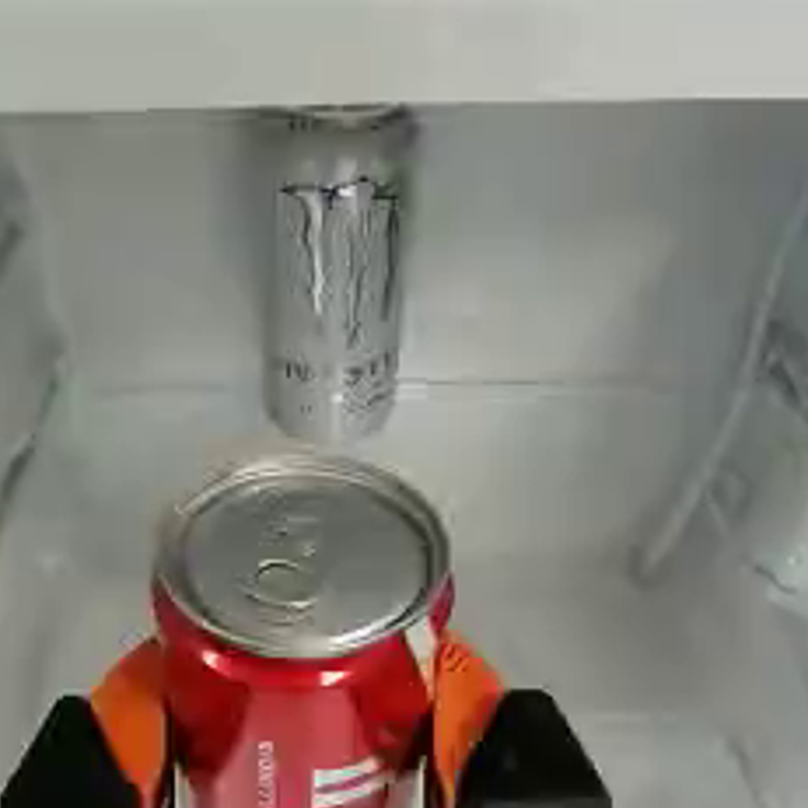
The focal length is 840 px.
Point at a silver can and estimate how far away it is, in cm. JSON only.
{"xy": [334, 166], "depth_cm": 30.7}
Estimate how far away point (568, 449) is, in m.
0.483
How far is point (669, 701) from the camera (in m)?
0.481
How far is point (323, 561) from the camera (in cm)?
15.8
